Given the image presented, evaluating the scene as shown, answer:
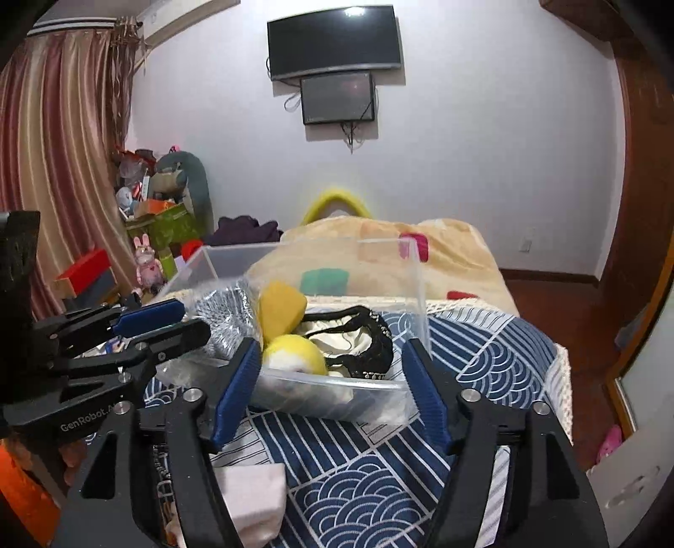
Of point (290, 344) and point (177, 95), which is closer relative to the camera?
point (290, 344)

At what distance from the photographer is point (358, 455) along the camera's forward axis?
16.3 cm

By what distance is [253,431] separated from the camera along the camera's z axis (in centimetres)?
18.6

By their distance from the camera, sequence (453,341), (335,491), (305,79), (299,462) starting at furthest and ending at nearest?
(305,79) > (453,341) > (299,462) > (335,491)

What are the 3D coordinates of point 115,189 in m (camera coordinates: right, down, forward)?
(-1.620, -0.684, 1.382)

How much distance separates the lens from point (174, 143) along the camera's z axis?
1491 millimetres

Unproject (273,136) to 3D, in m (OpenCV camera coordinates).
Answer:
(-0.342, -0.873, 1.395)

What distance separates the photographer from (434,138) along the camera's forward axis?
1.22 m

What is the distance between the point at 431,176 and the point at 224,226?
1.14 m

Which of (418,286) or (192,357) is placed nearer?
(192,357)

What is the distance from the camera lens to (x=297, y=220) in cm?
166.7

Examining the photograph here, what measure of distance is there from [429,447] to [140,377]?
192mm

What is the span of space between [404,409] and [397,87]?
59.80 inches

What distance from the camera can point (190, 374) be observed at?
0.619 feet

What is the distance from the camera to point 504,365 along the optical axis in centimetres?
18.0

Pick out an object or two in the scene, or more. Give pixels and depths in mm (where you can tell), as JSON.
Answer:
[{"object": "yellow sponge", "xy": [279, 307], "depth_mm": 215}, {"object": "blue wave-patterned bedspread", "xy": [484, 350], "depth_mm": 198}, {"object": "clear plastic bin", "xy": [416, 295]}, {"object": "round yellow-and-white felt toy", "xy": [294, 356], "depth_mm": 166}]

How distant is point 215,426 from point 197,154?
1949 mm

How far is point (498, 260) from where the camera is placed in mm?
1504
